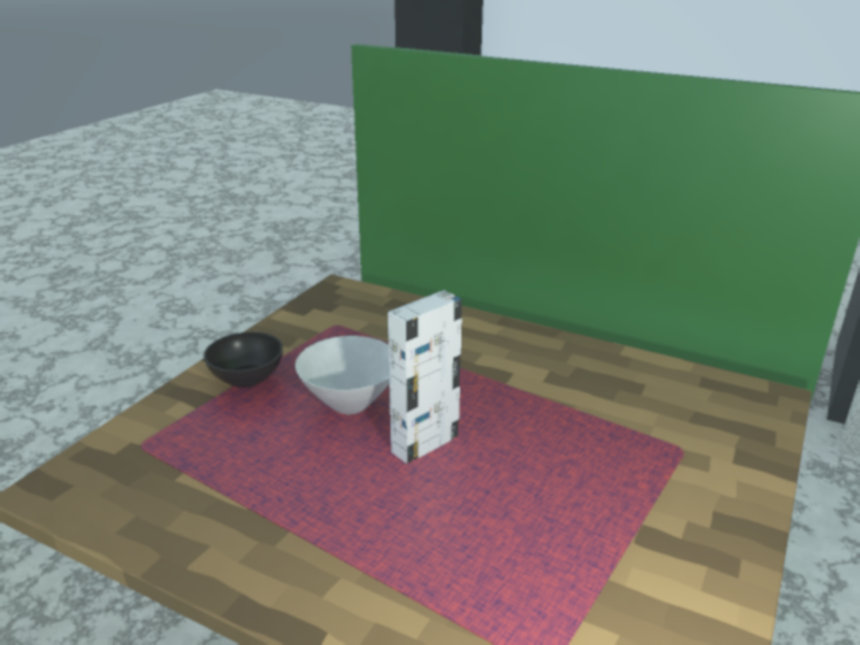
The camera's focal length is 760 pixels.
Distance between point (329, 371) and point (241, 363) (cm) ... 16
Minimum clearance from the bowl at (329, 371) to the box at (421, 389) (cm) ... 5
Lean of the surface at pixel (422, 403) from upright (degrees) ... 0
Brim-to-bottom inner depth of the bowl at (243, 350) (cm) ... 4
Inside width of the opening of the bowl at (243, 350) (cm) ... 11
